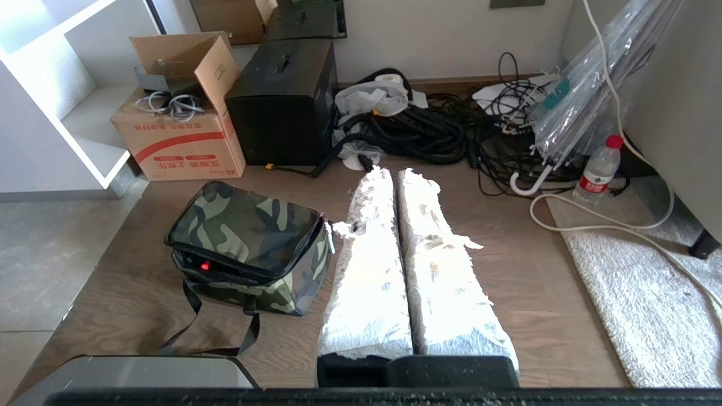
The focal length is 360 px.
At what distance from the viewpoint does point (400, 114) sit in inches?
47.19

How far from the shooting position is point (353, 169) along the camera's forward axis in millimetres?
1132

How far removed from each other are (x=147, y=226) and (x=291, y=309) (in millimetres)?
548

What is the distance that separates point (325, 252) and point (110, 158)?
28.13 inches

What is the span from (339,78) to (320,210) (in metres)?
0.601

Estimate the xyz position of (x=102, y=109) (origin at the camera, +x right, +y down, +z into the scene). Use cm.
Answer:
(-89.6, -33.1, 125.4)

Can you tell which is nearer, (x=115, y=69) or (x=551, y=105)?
(x=551, y=105)

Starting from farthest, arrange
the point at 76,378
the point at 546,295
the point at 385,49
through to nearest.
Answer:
1. the point at 385,49
2. the point at 546,295
3. the point at 76,378

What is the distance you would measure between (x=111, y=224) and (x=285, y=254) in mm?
653

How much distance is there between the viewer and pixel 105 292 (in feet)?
2.893

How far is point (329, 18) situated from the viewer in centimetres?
120.9

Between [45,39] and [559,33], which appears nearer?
[45,39]

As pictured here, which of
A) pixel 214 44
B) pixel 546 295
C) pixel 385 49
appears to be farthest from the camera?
pixel 385 49

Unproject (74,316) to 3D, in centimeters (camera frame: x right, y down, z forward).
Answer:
(-66.4, 25.7, 84.1)

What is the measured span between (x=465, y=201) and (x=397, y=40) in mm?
635

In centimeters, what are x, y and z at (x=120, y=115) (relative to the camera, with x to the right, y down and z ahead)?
(-66.0, -24.8, 99.6)

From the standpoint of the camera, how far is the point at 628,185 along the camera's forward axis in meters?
0.982

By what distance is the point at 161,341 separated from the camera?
0.786 meters

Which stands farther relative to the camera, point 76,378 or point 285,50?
point 285,50

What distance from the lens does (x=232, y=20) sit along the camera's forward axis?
1228 millimetres

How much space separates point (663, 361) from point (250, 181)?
108.3cm

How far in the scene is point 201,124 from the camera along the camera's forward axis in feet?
3.236

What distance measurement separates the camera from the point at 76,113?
125.1cm
